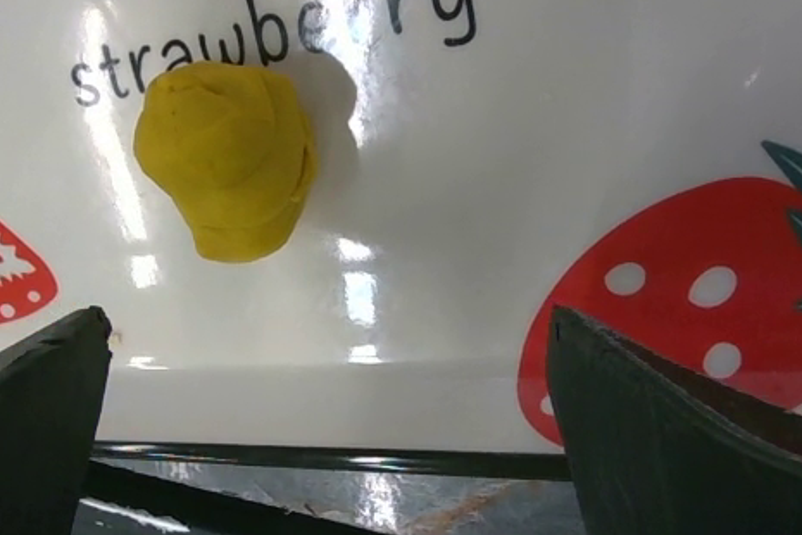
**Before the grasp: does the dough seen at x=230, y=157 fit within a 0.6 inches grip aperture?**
No

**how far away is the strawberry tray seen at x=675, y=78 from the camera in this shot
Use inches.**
5.6 inches

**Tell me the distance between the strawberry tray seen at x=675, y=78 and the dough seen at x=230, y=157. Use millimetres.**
87 millimetres

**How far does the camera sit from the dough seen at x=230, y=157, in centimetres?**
14.9 centimetres

